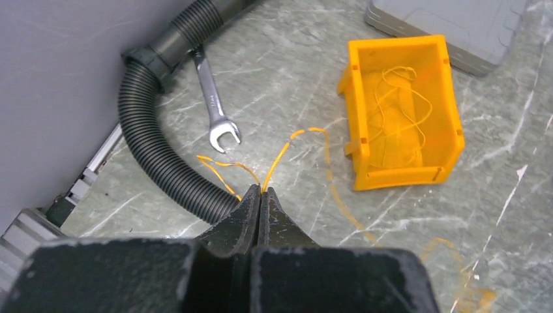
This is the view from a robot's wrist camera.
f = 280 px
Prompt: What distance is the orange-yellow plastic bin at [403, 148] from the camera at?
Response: 397 mm.

